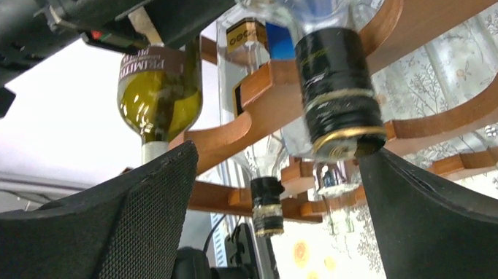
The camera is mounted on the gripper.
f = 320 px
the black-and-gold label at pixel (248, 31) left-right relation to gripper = left
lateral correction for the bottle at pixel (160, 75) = left
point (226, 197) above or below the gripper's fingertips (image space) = below
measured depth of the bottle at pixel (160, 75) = 27.2 centimeters
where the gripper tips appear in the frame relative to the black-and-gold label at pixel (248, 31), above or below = below
